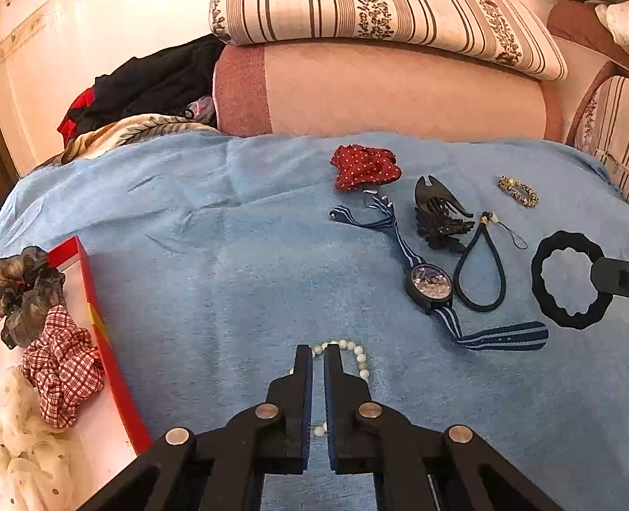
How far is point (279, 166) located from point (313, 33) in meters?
0.263

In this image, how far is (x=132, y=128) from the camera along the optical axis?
0.432 metres

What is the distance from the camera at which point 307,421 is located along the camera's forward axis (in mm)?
77

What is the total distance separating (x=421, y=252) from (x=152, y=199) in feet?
1.033

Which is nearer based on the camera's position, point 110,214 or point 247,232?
point 247,232

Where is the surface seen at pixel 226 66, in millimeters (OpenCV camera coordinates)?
(-164, -360, 442)

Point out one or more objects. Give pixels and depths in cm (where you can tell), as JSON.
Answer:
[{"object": "red dotted scrunchie", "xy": [365, 166], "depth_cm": 28.7}, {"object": "striped-strap watch", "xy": [431, 283], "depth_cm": 21.3}, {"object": "blue blanket", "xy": [226, 269], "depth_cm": 22.7}, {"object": "pale bead bracelet", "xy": [358, 356]}, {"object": "gold bracelet", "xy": [518, 192]}, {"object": "red tray", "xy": [99, 335], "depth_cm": 15.3}]

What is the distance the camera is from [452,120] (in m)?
0.479

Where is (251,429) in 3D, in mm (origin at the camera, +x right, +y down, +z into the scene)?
(-18, 48, 68)

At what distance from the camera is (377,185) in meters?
0.302

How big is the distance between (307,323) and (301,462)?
133 mm

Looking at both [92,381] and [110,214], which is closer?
[92,381]

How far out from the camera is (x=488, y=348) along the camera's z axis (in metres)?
0.170

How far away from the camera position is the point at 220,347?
0.589 feet

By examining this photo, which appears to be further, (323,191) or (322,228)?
(323,191)

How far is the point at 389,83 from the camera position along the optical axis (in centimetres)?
44.2

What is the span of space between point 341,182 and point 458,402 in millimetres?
232

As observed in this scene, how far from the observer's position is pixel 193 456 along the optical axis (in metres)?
0.059
